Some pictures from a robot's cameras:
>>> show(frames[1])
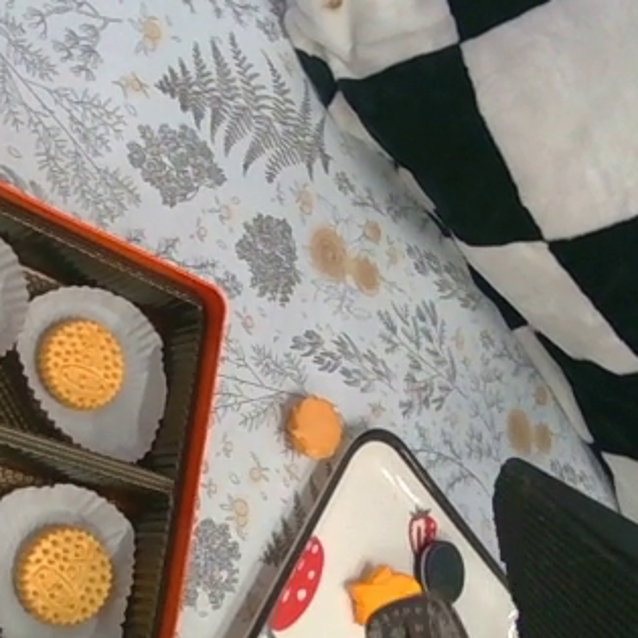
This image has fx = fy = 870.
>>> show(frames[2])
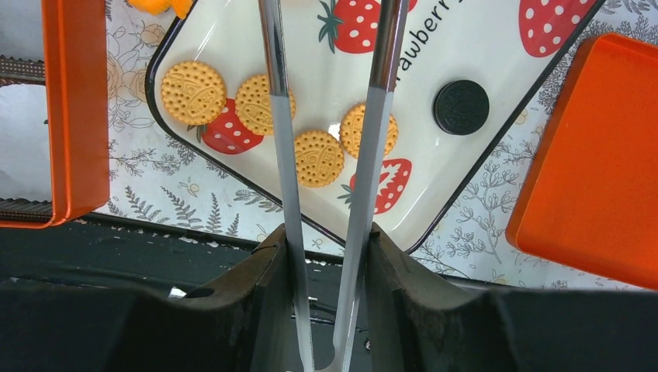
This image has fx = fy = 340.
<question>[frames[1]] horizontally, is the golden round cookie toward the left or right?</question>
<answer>Left</answer>
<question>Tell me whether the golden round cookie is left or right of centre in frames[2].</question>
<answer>Left</answer>
